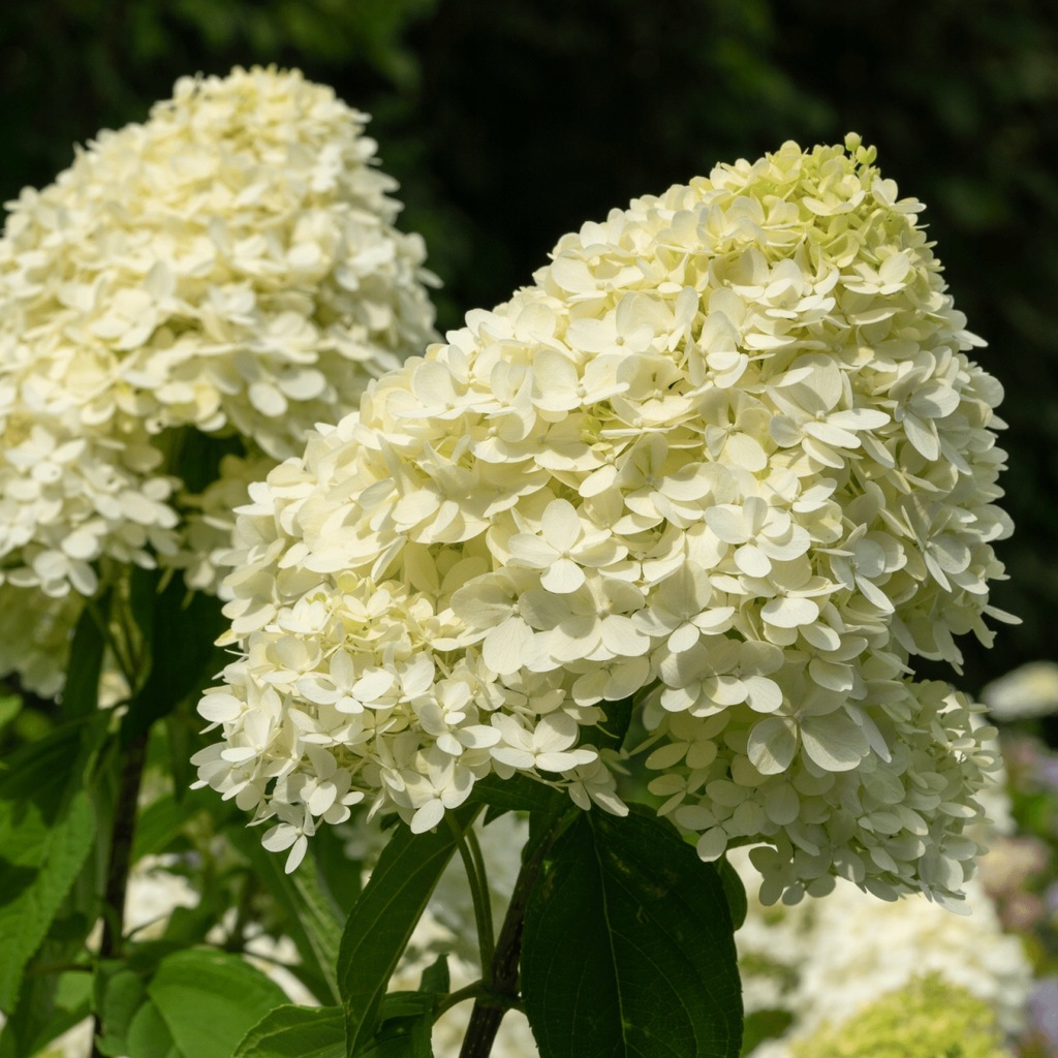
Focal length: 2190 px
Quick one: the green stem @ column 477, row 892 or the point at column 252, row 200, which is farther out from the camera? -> The point at column 252, row 200
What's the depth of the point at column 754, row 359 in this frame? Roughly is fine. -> 49 cm
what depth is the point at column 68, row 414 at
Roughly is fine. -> 65 cm
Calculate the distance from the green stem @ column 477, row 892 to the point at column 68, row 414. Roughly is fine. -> 21 cm
